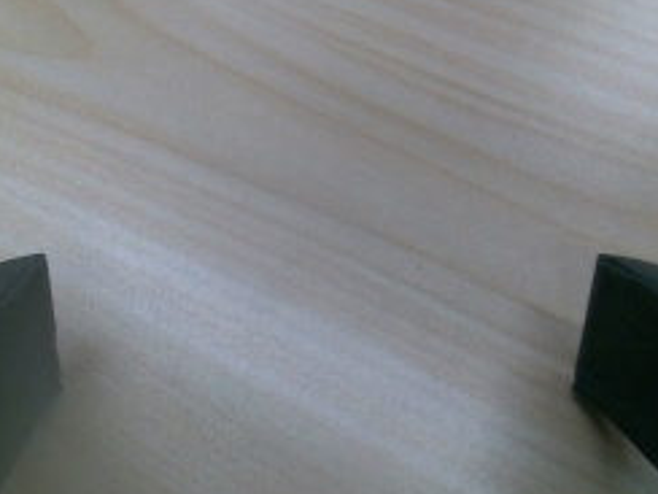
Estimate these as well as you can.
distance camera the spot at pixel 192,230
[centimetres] roughly 11 cm
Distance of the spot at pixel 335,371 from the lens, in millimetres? roughly 102 mm
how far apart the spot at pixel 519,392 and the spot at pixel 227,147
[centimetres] roughly 7 cm
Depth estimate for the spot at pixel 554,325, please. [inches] roughly 4 in
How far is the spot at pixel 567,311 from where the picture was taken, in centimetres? roughly 11 cm
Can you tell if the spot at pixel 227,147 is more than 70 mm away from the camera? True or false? true
